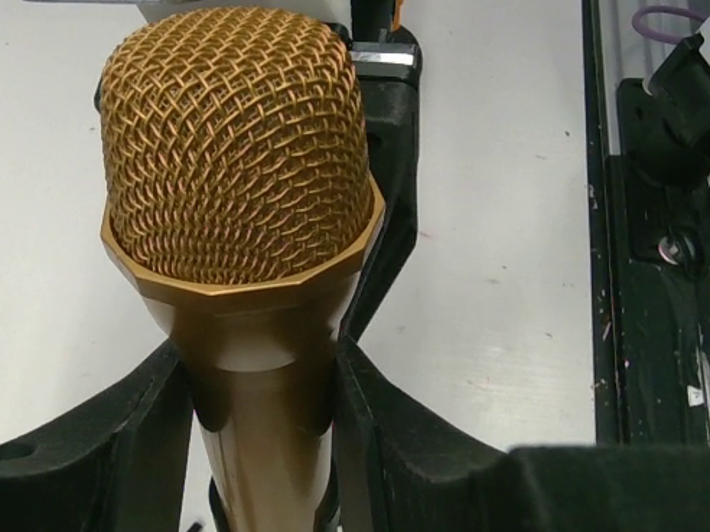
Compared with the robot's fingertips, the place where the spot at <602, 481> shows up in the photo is lower.
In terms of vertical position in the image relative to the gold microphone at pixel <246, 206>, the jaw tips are further down.
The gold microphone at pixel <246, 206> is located 6.6 centimetres from the end effector's fingertips.
